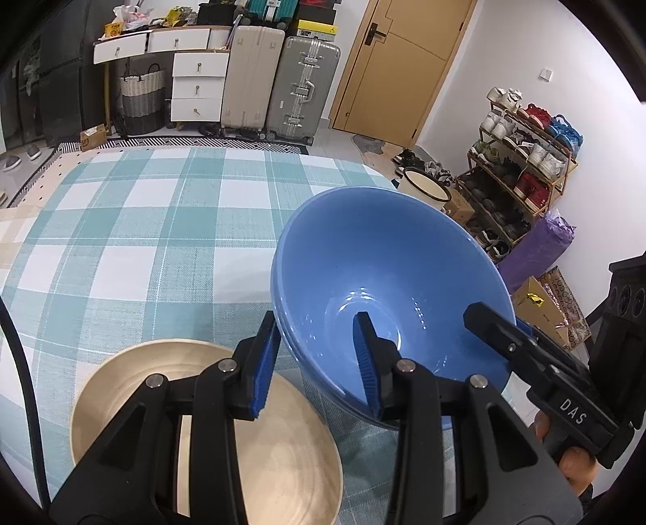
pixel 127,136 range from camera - 1.386 m
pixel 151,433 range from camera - 0.043 m
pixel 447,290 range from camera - 0.195 m
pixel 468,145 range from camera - 2.008 m
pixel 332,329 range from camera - 0.178 m
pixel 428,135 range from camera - 2.626 m
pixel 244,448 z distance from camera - 0.169 m
